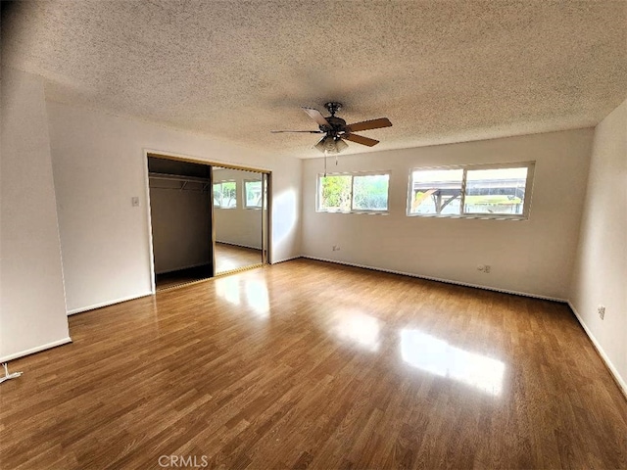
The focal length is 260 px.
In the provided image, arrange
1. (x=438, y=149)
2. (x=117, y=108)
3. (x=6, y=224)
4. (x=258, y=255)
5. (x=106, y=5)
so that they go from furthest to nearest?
1. (x=258, y=255)
2. (x=438, y=149)
3. (x=117, y=108)
4. (x=6, y=224)
5. (x=106, y=5)

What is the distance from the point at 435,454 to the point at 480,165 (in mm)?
3981

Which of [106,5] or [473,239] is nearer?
[106,5]

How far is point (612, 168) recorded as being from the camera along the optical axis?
8.34 feet

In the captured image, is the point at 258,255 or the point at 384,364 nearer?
the point at 384,364

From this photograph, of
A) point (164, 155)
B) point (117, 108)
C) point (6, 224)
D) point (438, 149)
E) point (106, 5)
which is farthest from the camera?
point (438, 149)

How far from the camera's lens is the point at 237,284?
4262mm

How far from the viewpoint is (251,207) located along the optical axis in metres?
6.93

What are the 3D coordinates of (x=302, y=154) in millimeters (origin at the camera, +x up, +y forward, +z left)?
(1696, 5355, 236)

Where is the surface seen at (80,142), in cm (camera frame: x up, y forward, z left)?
(104, 288, 262)

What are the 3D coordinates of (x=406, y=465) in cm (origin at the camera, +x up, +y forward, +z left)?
(-121, 134, -48)

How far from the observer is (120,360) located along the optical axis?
2158 millimetres

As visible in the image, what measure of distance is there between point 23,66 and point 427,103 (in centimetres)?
343

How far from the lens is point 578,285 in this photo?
3.21 meters

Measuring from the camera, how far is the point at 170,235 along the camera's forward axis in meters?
4.93

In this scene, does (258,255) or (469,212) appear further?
(258,255)

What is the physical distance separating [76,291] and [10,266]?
3.39 ft

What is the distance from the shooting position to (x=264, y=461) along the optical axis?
4.41 feet

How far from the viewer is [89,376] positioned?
1.96 metres

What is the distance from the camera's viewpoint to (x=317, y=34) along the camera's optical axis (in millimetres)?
1560

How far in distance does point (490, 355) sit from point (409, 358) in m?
0.75

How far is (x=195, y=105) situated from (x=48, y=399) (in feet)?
8.98

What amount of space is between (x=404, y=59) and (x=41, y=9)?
2.15 m
